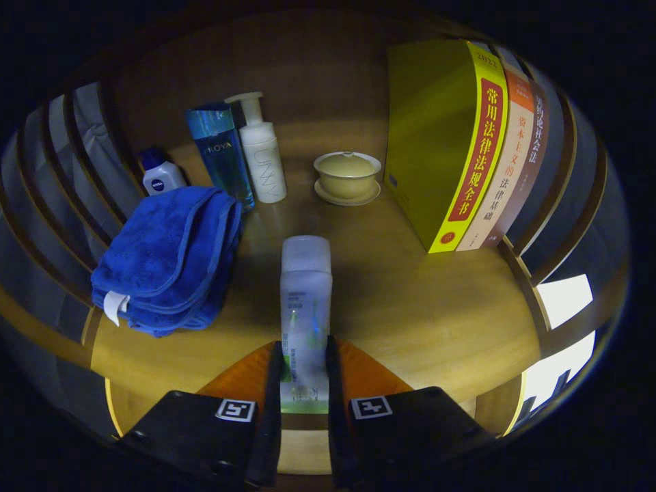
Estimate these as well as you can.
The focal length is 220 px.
Seen from the camera, point (344, 362) lies at a depth of 10 cm.
The actual distance between point (152, 292) and point (344, 362) is close to 17 cm.
Point (152, 292) appears at a camera distance of 14 cm.
Comparing point (214, 216) with point (293, 133), the object at greater depth is point (293, 133).
